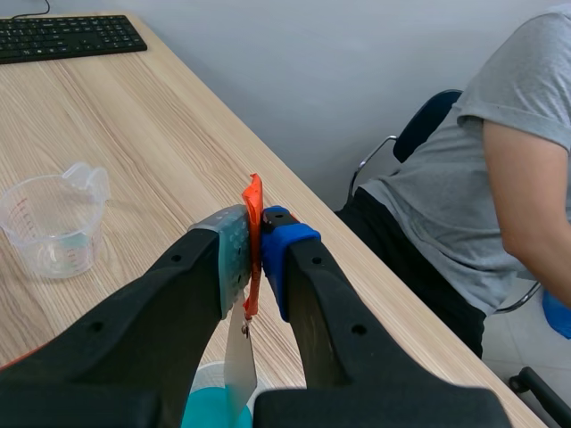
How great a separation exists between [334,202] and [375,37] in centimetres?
56.4

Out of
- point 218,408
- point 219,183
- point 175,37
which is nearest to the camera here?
point 218,408

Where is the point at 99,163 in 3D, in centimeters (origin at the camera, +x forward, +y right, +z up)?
(50.4, -27.8, 7.0)

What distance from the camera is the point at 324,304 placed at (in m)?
0.07

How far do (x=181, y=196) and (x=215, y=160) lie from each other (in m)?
0.10

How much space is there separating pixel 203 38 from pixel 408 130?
54.5 centimetres

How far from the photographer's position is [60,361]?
5.5 cm

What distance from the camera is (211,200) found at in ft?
1.70

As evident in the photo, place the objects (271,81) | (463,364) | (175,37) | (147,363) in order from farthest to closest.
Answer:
(271,81), (175,37), (463,364), (147,363)

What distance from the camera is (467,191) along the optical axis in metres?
0.68

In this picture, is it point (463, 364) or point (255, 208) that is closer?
point (255, 208)

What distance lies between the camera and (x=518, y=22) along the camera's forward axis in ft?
2.49

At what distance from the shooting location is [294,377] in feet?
1.29

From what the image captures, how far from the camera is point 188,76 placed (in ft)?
2.28

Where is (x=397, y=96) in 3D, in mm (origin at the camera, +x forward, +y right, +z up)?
(911, 279, 302)

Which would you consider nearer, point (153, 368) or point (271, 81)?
point (153, 368)

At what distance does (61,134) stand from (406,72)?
0.75 meters

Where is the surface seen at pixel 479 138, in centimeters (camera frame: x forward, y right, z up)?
(65.2, 35.5, 13.8)

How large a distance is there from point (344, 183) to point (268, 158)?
1.923 feet

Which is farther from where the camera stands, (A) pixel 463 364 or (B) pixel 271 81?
(B) pixel 271 81

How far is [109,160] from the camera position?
513mm

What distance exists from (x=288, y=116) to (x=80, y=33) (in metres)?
0.51

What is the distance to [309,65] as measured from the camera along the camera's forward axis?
0.86 metres
